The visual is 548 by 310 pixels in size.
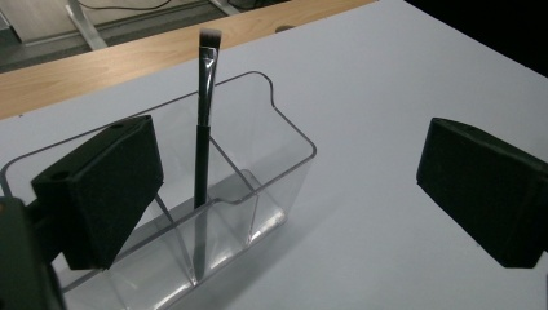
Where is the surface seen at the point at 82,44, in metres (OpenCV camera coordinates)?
(-0.906, -0.522, 1.312)

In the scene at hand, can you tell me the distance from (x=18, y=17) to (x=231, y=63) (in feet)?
5.263

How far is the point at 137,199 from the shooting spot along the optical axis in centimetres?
7.9

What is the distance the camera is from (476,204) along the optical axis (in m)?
0.073

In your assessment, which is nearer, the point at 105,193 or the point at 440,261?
the point at 105,193

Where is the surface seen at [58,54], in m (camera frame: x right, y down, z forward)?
(-0.965, -0.450, 1.247)

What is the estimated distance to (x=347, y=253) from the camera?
21.2cm

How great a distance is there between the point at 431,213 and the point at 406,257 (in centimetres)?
5.2

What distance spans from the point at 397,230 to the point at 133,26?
165.9cm

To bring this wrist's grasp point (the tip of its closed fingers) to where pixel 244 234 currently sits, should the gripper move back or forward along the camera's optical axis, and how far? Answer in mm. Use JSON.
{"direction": "forward", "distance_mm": 62}

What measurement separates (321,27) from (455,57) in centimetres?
20.8

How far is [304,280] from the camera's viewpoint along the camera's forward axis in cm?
19.5

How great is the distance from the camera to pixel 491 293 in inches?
8.11

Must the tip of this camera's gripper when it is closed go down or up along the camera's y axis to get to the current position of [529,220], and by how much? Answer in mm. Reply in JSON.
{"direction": "down", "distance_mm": 19}

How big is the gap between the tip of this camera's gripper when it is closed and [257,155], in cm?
10.6

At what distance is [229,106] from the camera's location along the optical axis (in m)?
0.172

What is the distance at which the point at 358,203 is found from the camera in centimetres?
24.1

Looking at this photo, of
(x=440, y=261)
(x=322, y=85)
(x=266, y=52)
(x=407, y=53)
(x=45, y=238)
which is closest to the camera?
(x=45, y=238)

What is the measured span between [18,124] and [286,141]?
240 mm

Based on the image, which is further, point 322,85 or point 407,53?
point 407,53

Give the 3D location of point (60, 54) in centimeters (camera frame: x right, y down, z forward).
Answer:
(-96.0, -45.0, 124.7)

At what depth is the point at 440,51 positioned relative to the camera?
0.425m

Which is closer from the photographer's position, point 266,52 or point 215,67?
point 215,67

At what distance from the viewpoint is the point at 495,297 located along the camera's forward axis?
0.671 feet

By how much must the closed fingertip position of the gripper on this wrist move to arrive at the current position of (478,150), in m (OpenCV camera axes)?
(0.048, 0.003, -0.036)

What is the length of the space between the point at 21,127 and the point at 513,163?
32.7 centimetres

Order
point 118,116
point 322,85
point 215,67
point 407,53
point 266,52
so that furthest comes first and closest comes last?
point 407,53 → point 266,52 → point 322,85 → point 118,116 → point 215,67
